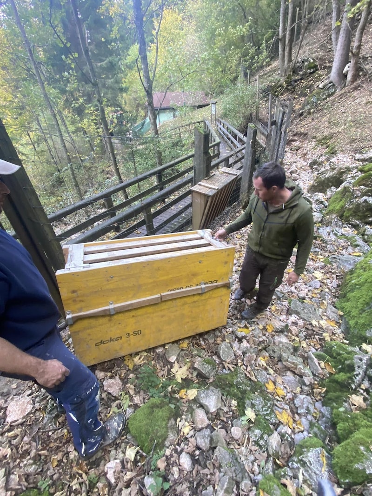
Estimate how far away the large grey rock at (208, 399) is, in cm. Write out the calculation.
Endpoints: (210, 386), (210, 413)
Actual size ≈ 26.9 cm
Size in the image = 413 - 386 = 27 px
Focal length ≈ 230 px
Depth = focal length · actual size / size in the image = 230 · 26.9 / 27 = 229.1 cm
